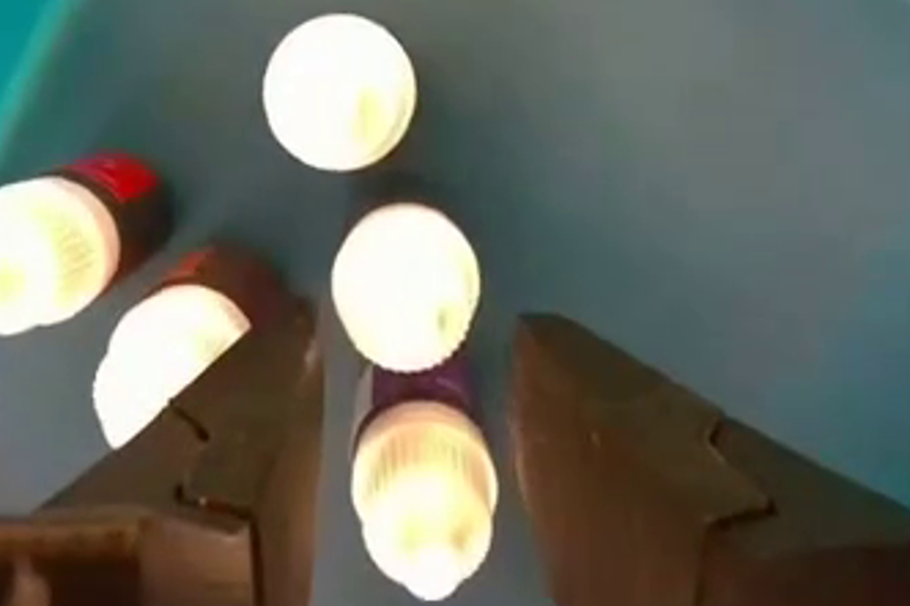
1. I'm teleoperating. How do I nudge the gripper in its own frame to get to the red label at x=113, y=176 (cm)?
The arm brings its fingertips to the red label at x=113, y=176 by translating the gripper 4.2 centimetres to the left, 1.4 centimetres up and 1.9 centimetres forward.
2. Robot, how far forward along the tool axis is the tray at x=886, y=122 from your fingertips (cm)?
Moving straight along its axis, the tool tip reaches the level of the tray at x=886, y=122 after 3.0 centimetres.
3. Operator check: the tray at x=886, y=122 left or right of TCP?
Relative to the gripper, the tray at x=886, y=122 is on the right.
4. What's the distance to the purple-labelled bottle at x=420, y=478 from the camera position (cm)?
By my estimate, the purple-labelled bottle at x=420, y=478 is 10.1 centimetres from the camera.
